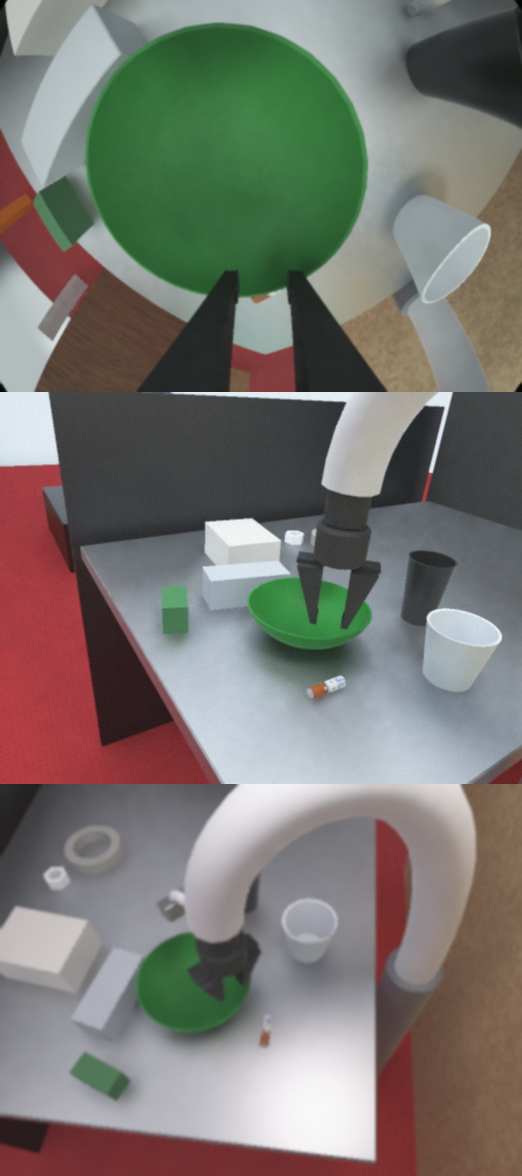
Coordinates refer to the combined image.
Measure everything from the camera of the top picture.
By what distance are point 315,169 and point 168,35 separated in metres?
0.119

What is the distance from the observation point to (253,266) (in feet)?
0.506

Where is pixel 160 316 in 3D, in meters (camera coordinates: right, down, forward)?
(-0.677, 0.814, 1.050)

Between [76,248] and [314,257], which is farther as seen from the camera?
[76,248]

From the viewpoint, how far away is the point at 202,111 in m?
0.125

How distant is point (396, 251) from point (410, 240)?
0.063 m

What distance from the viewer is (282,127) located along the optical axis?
4.95 inches

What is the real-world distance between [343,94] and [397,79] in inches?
3.46

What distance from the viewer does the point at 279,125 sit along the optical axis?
0.412 ft

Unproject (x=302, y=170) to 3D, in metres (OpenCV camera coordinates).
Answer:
(0.029, -0.017, 0.136)

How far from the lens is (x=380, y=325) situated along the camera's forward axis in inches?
14.01

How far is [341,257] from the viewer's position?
0.187 meters

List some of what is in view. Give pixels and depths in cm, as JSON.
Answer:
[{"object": "block", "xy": [76, 91], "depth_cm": 6.9}, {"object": "bowl", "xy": [226, 158], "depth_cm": 14.0}, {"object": "cup", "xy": [434, 241], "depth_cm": 10.6}]

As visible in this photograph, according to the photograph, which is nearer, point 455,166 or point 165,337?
point 455,166

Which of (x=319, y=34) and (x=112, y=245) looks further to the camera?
(x=112, y=245)

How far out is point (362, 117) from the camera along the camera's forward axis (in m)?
0.129

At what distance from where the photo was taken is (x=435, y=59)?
0.233ft

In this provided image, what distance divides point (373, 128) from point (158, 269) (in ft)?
0.669
